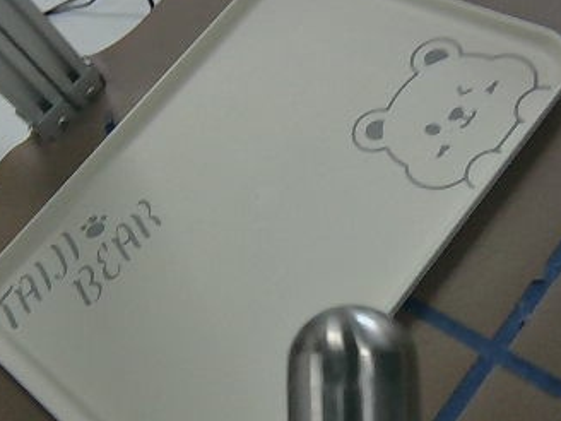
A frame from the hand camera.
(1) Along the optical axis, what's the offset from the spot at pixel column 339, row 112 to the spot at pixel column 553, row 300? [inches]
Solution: -4.7
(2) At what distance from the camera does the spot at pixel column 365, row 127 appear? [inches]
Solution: 20.6
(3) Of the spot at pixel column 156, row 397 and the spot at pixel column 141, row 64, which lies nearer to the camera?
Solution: spot at pixel column 156, row 397
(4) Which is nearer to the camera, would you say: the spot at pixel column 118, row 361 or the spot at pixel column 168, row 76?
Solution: spot at pixel column 118, row 361
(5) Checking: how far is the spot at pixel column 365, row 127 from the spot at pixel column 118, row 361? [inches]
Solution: 8.6
